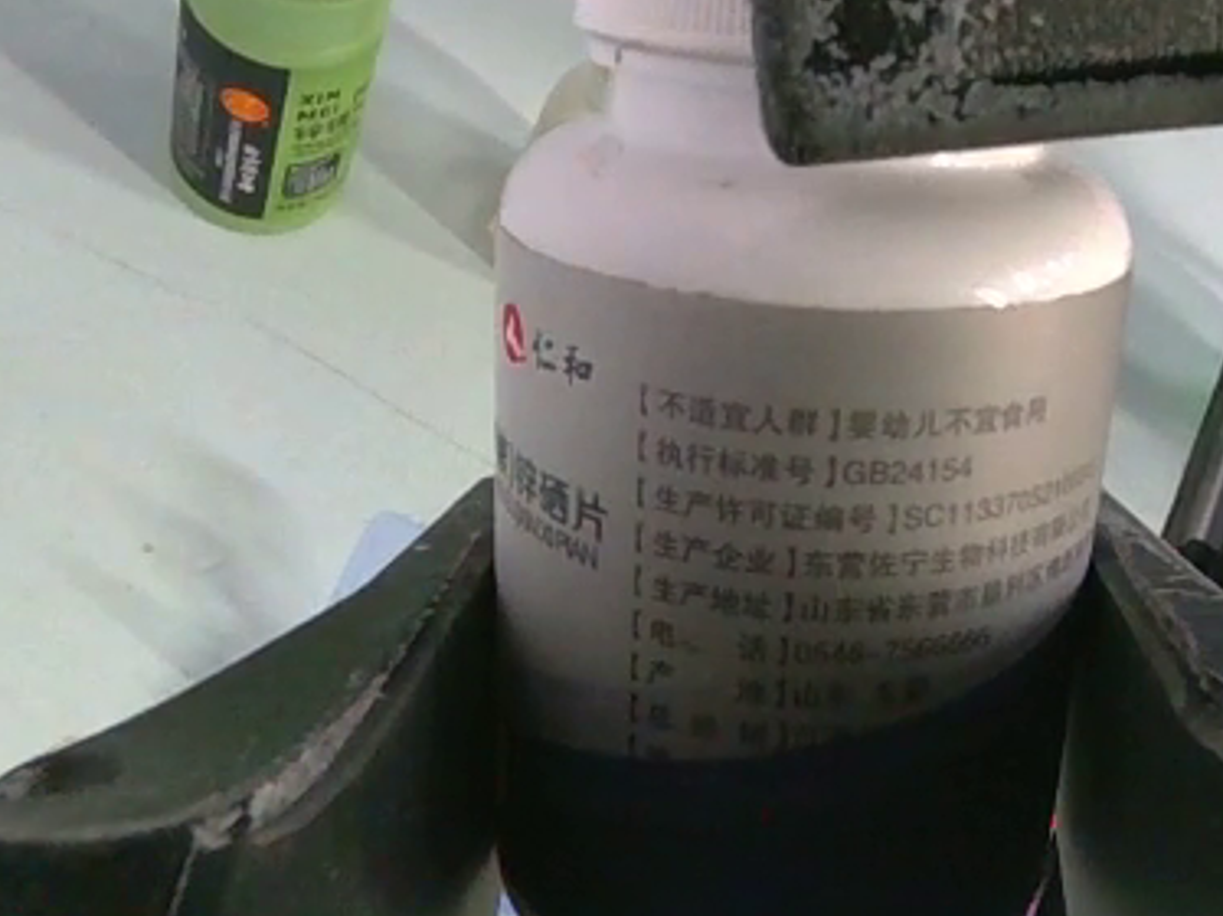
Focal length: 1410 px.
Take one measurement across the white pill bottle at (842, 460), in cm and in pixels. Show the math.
Actual span ≈ 5.0 cm
Edge pixels: (498, 421), (1096, 490)
Span in pixels = √((1096 - 498)² + (490 - 421)²) = 602 px
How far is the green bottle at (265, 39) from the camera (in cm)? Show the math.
Actual span ≈ 4.8 cm
Edge pixels: (180, 30), (378, 52)
Span in pixels = √((378 - 180)² + (52 - 30)²) = 199 px
Distance = focal length · actual span / span in pixels = 1410 · 4.8 / 199 = 34.0 cm
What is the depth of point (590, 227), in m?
0.11
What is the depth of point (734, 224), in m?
0.10
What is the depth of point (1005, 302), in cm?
10.4
